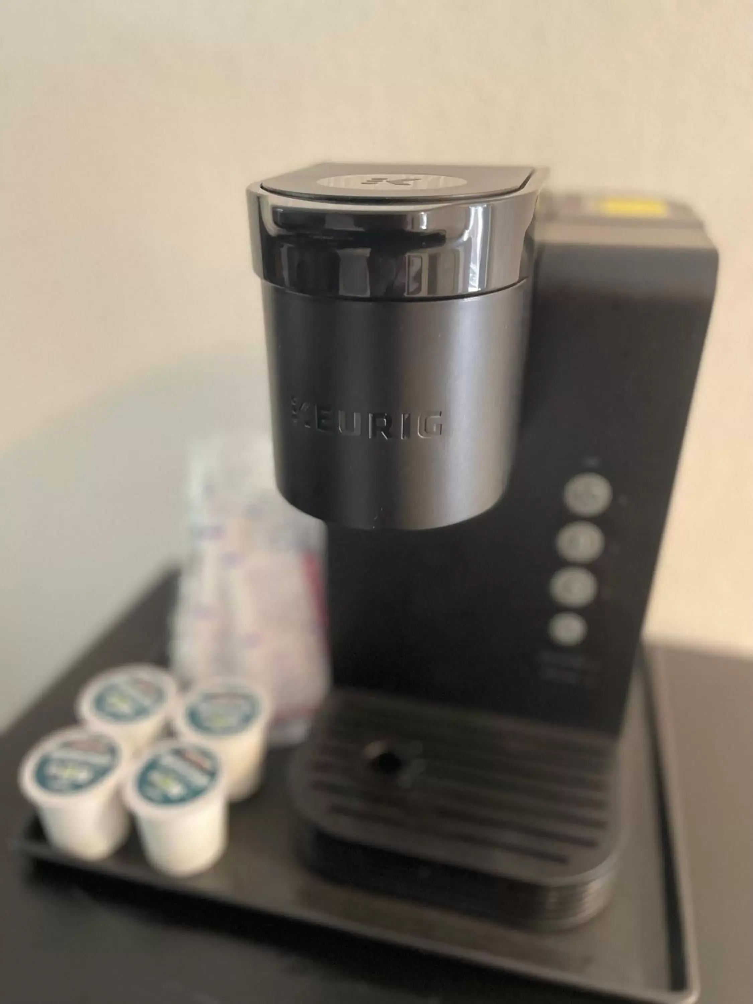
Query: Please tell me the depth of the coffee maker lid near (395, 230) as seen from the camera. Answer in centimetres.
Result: 39.7
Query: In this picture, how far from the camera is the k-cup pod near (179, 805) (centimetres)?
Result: 53.1
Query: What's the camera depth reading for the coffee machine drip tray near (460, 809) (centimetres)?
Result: 52.7
